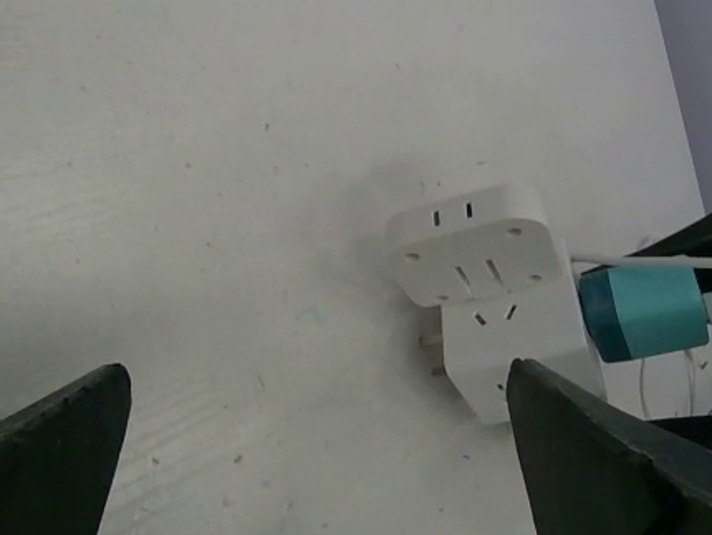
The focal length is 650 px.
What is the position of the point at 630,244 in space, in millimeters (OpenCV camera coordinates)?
(222, -19, 520)

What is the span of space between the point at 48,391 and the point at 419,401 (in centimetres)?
17.4

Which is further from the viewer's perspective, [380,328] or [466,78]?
[466,78]

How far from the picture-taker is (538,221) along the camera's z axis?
0.23m

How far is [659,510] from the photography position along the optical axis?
0.08 metres

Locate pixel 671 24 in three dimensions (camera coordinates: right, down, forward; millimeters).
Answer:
(346, -267, 701)

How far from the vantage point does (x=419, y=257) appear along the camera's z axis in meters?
0.25

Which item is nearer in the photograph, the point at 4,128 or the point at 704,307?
the point at 4,128

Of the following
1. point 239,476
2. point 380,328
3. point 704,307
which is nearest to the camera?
point 239,476

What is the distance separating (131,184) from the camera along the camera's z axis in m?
0.23

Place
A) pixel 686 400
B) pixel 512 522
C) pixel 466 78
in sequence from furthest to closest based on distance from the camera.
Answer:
pixel 686 400 → pixel 466 78 → pixel 512 522

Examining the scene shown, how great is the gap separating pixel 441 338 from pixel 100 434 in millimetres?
218

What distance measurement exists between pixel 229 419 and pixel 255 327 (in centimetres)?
3.7

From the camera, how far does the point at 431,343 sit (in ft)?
1.06

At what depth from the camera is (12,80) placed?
20.1cm

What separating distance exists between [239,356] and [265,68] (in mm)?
123

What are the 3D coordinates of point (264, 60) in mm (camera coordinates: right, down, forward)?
(-40, -89, 276)

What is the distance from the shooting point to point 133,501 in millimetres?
209

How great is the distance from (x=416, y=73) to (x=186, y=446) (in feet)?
0.75

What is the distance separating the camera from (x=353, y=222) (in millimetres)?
300

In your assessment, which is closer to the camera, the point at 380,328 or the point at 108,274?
the point at 108,274

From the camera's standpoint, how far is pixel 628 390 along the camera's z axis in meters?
0.48

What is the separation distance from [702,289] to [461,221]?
0.451ft
